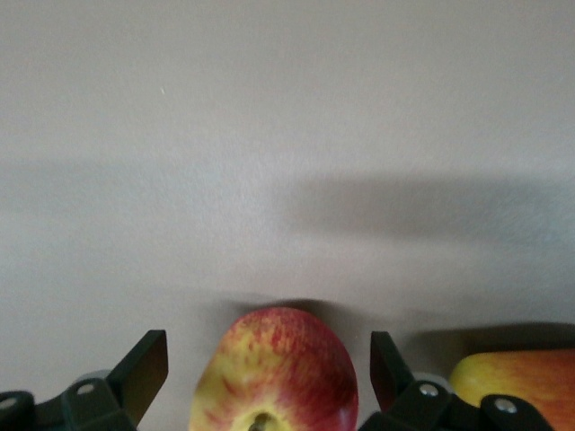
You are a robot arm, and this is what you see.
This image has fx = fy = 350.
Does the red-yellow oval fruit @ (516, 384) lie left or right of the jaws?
Right
